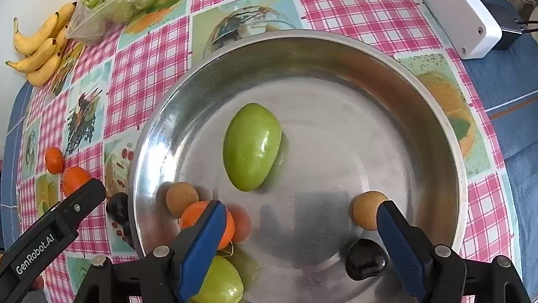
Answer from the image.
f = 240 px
In image coordinates where y increases downward, which object has the smaller y value: the dark cherry at (366, 260) or the green fruit at (252, 147)?
=> the green fruit
Which way, right or left in the camera's view, would the dark cherry at (366, 260) move if kicked on the side turned away from the green fruit at (252, 147)?
=> left
If this photo were flipped left-to-right, would the dark cherry at (366, 260) appear to the left or right of the green fruit at (252, 147)?
=> left
